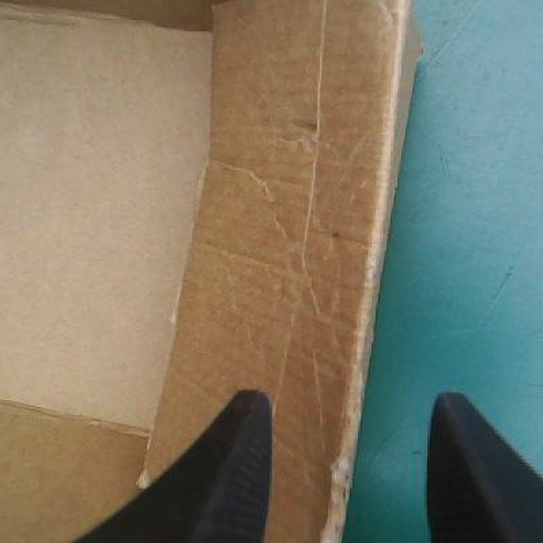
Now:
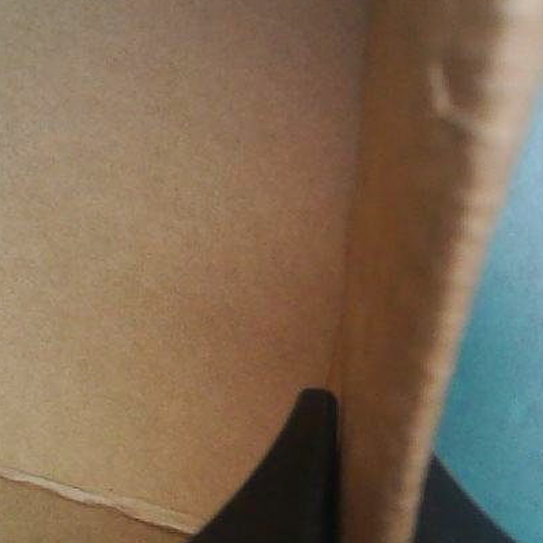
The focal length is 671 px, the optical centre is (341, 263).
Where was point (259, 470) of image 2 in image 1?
on the gripper
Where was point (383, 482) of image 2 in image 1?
on the gripper
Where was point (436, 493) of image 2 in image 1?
on the gripper
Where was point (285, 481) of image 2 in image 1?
on the gripper
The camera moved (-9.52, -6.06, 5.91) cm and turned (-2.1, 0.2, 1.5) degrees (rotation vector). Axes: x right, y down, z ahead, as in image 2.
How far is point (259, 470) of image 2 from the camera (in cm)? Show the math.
In image 1: it moves with the camera, so can't triangulate
Depth ≈ 9.1 cm
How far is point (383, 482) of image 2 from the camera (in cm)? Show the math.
In image 1: it moves with the camera, so can't triangulate
Depth ≈ 8.9 cm
